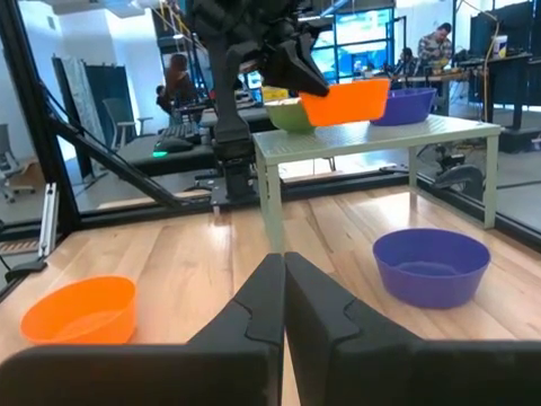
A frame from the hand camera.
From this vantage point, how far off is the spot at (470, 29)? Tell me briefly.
The camera is 4.11 m from the spot at (470, 29).
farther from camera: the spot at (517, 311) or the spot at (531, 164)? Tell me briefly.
The farther one is the spot at (531, 164).
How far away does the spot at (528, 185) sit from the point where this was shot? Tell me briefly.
The spot at (528, 185) sits about 3.19 m away.
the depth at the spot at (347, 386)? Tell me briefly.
Roughly 0.06 m.
